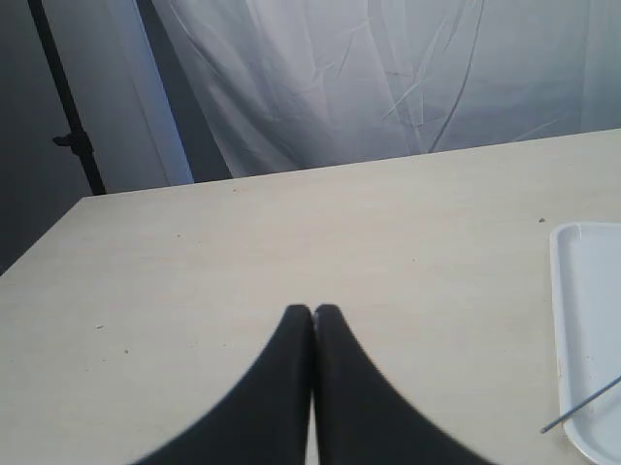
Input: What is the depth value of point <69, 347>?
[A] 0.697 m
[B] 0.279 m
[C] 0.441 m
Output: C
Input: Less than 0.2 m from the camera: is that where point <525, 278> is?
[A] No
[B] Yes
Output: A
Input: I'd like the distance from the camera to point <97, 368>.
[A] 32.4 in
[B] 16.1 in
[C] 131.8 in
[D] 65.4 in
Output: B
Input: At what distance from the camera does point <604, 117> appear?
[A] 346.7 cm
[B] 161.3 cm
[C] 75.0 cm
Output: C
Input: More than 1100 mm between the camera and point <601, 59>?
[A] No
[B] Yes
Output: A
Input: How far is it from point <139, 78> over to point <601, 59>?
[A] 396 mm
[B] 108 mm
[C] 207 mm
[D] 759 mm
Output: D
